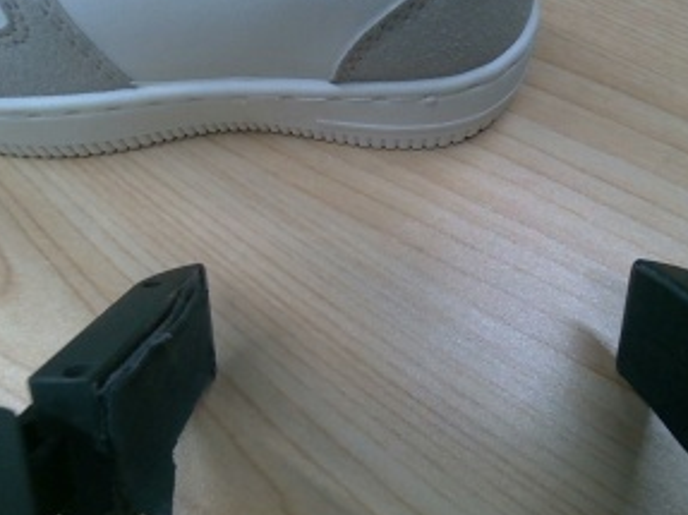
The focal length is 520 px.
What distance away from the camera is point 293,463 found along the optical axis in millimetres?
95

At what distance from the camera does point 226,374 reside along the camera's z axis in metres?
0.103

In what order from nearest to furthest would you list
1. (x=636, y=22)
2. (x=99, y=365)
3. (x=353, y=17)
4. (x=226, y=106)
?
(x=99, y=365), (x=353, y=17), (x=226, y=106), (x=636, y=22)

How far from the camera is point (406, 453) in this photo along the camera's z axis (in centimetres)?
9.4

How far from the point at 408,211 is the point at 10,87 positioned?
8.9cm

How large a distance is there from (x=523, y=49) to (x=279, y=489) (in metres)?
0.103

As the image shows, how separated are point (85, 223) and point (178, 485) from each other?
0.063 meters

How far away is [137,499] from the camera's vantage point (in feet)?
0.214

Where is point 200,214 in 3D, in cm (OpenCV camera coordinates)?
(-3.3, -1.0, 12.1)

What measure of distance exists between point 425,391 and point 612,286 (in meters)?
0.047

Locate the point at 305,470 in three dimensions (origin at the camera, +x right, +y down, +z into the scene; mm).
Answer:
(-7, 38, 94)

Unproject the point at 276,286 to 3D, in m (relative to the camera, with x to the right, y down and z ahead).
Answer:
(-0.014, 0.006, 0.112)

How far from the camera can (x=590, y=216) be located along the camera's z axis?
116mm

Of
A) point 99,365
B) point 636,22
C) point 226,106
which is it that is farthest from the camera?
point 636,22

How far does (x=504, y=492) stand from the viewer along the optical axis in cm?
9.0

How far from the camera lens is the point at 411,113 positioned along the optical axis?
0.115 m

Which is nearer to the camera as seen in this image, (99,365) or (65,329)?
(99,365)

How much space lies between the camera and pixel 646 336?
0.080 metres

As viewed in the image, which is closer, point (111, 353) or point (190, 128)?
point (111, 353)

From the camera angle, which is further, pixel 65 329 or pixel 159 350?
pixel 65 329

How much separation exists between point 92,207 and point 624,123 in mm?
132

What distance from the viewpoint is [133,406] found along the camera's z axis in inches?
2.54

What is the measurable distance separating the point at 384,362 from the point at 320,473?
2.4 centimetres
